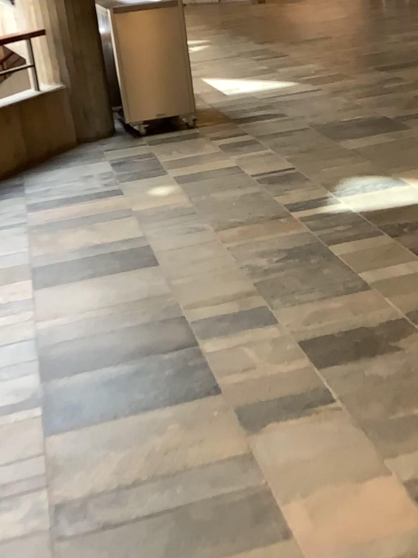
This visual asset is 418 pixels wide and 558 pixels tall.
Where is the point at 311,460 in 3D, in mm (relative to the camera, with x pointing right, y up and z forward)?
(296, -519, 2389)

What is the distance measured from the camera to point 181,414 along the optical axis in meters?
2.70

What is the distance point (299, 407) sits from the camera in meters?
2.65

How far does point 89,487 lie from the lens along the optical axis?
240cm

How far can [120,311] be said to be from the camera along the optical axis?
3445 mm

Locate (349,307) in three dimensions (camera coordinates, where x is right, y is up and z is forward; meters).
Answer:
(0.56, -0.11, 3.24)

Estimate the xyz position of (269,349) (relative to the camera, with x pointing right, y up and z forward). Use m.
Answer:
(0.22, -0.26, 3.02)

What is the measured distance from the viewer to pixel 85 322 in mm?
3380

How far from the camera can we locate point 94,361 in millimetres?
3083

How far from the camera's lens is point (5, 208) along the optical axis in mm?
4934

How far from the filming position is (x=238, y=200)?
15.0 feet

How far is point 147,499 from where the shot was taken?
2.33m
